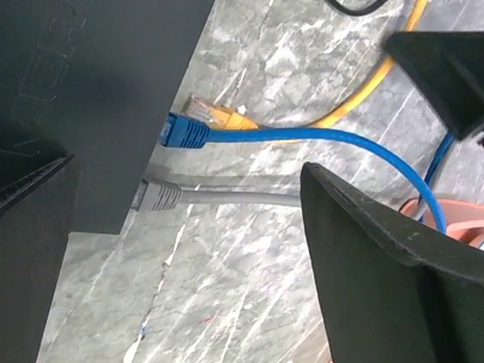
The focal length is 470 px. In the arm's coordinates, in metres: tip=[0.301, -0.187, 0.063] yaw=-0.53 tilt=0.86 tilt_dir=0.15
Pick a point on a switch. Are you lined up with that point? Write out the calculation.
Switch: at (26, 5)
Spot straight below the gripper: (138, 143)
Gap right in the image ≈ -0.034 m
Gap up in the image ≈ 0.052 m
Image right, in the arm's axes = (cos(yaw), sin(yaw)) = (cos(-0.53), sin(-0.53)) = (0.863, -0.506)
Image up, in the arm's axes = (-sin(yaw), cos(yaw)) = (0.506, 0.863)
Move = gap right × image right + gap up × image up = -0.034 × (0.863, -0.506) + 0.052 × (0.506, 0.863) = (-0.003, 0.062) m
New position = tip + move = (0.301, -0.187) + (-0.003, 0.062) = (0.298, -0.125) m
Length of the move = √((-0.003)² + 0.062²) = 0.062 m
Lined up (within 0.02 m)? 0.062 ≥ 0.02, so no
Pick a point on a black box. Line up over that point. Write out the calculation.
Black box: at (2, 5)
Spot straight below the gripper: (138, 143)
Gap right in the image ≈ -0.040 m
Gap up in the image ≈ 0.053 m
Image right, in the arm's axes = (cos(yaw), sin(yaw)) = (cos(-0.53), sin(-0.53)) = (0.863, -0.506)
Image up, in the arm's axes = (-sin(yaw), cos(yaw)) = (0.506, 0.863)
Move = gap right × image right + gap up × image up = -0.040 × (0.863, -0.506) + 0.053 × (0.506, 0.863) = (-0.008, 0.066) m
New position = tip + move = (0.301, -0.187) + (-0.008, 0.066) = (0.293, -0.121) m
Length of the move = √((-0.008)² + 0.066²) = 0.066 m
Already lined up (within 0.02 m)? 0.066 ≥ 0.02, so no
